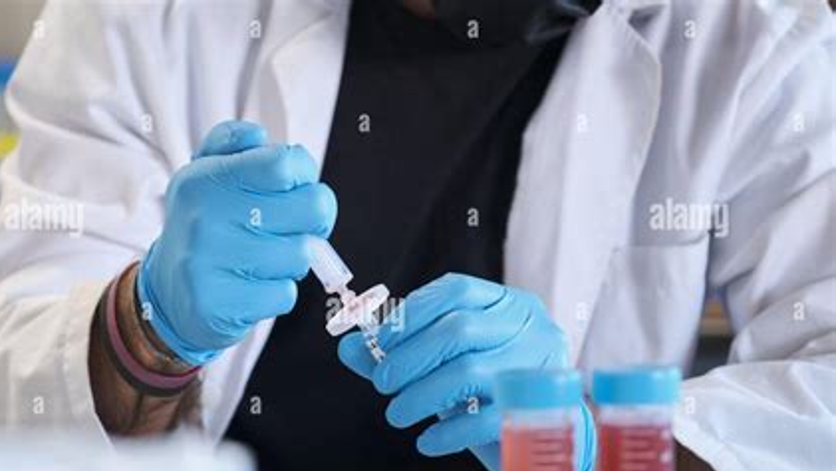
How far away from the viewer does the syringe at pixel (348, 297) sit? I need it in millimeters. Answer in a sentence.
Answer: From where the picture was taken, the syringe at pixel (348, 297) is about 1025 millimeters away.
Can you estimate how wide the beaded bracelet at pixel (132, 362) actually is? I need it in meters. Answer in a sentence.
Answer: The true width of the beaded bracelet at pixel (132, 362) is 0.011 meters.
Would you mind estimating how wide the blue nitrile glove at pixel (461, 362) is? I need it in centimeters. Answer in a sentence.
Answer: The estimated width of the blue nitrile glove at pixel (461, 362) is 8.5 centimeters.
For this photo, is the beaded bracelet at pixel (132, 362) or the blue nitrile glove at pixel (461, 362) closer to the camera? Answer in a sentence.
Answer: Of the two, the beaded bracelet at pixel (132, 362) and the blue nitrile glove at pixel (461, 362), the one nearest the camera is the blue nitrile glove.
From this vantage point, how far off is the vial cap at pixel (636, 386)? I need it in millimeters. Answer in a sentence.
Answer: The distance between the lens and the vial cap at pixel (636, 386) is 871 millimeters.
